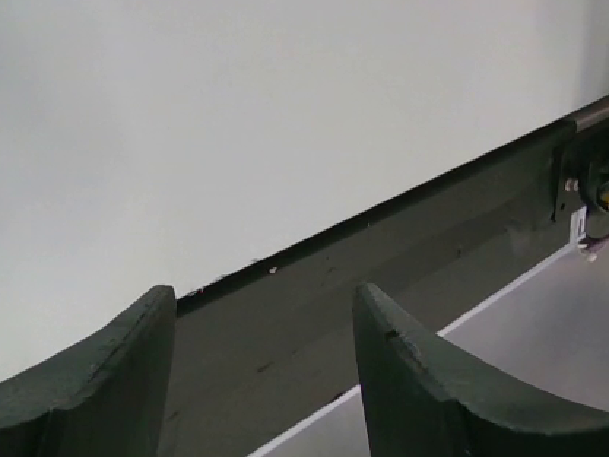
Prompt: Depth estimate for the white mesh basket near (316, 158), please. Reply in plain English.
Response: I'd need a view that shows the white mesh basket, and this one doesn't.

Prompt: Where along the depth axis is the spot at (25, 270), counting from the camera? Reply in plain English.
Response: 23.4 cm.

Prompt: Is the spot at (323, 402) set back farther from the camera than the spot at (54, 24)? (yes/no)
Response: Yes.

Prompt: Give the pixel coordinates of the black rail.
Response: (411, 235)

